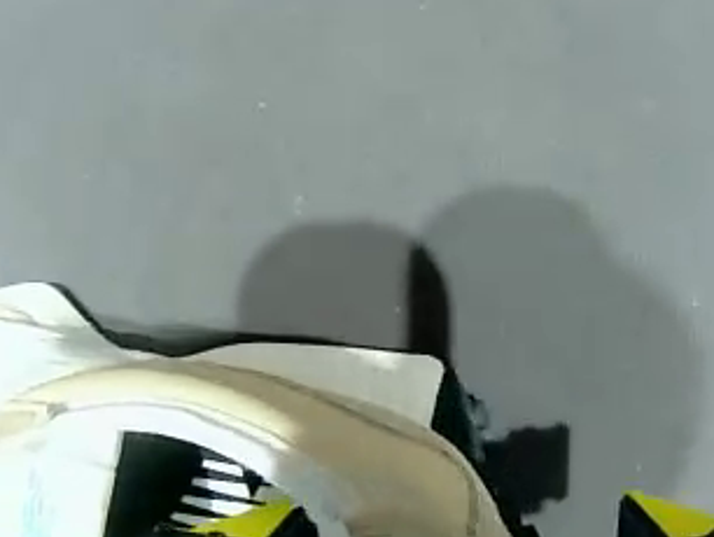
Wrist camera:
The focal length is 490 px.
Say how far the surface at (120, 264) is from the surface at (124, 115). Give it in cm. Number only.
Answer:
6.1
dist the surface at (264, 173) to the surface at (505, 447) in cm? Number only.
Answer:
12.7
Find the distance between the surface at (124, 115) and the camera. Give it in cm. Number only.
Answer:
18.2
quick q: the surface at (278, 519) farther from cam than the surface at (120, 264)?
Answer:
no
